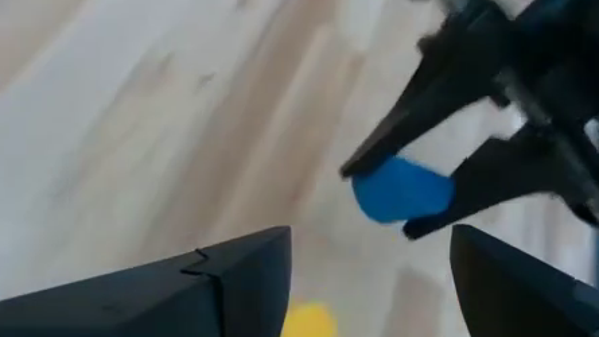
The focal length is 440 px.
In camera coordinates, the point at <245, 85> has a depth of 0.299m.
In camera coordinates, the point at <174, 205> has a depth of 0.253m.
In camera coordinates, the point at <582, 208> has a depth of 0.194m.
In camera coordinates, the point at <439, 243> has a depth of 0.339m.
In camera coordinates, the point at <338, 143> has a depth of 0.322m.
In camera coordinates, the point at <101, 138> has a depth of 0.246m.
